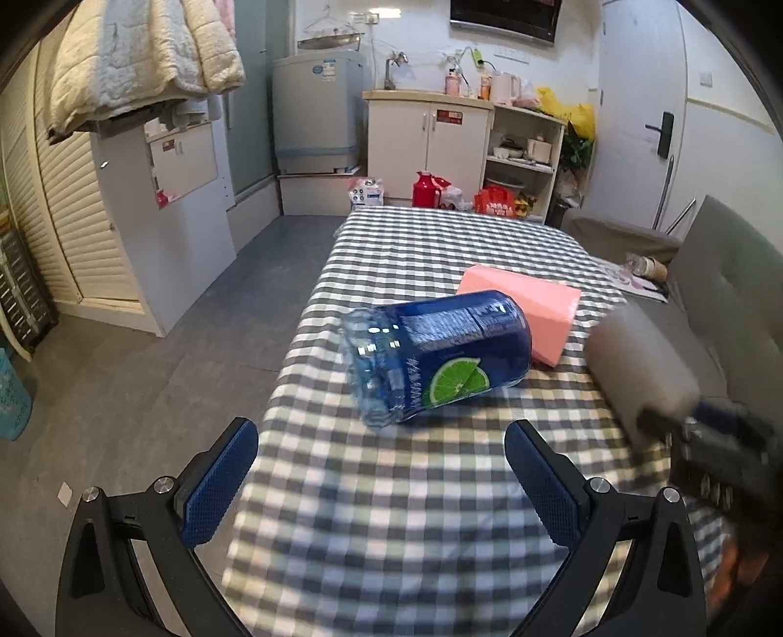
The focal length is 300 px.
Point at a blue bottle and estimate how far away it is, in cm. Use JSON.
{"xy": [435, 352], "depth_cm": 15.1}
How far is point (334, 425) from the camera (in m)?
0.189
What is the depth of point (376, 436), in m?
0.184
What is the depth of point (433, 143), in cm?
149.1
